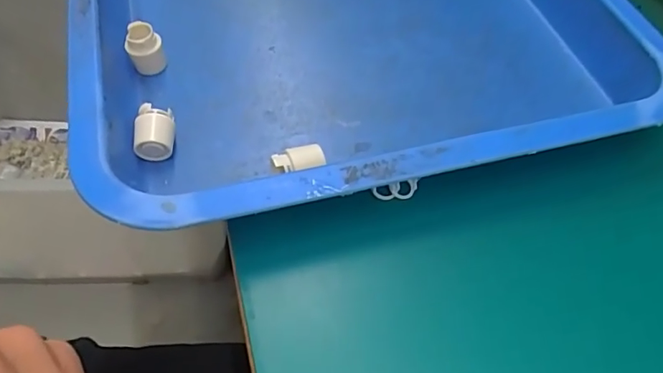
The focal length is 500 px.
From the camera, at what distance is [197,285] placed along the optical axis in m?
0.99

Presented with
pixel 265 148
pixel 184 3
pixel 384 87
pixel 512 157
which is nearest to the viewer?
pixel 512 157

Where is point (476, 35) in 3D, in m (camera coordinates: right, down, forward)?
(0.098, -0.102, 0.341)

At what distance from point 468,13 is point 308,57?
0.11m

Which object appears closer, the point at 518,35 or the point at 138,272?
the point at 518,35

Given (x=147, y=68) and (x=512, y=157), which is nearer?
(x=512, y=157)

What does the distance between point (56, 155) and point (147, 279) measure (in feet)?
1.08

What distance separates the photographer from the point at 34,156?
1.03 meters

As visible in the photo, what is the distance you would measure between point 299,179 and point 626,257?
202 mm

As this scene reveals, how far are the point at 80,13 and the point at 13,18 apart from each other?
3.173 ft

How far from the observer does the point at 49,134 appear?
3.917 feet

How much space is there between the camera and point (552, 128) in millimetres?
256

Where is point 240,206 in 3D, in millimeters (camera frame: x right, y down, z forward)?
(-41, 9, 225)

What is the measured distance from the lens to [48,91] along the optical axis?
116.4 centimetres

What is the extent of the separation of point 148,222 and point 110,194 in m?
0.02

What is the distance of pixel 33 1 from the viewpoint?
1.04 metres

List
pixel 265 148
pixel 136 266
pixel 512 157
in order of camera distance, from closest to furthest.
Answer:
pixel 512 157
pixel 265 148
pixel 136 266

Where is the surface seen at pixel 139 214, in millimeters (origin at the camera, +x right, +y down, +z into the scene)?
(-83, 12, 218)

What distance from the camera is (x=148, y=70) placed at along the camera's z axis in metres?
0.31

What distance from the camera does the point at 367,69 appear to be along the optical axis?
0.33 metres

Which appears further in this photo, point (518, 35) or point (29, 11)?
point (29, 11)

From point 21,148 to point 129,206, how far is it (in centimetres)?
99.5

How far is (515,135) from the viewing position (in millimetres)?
252
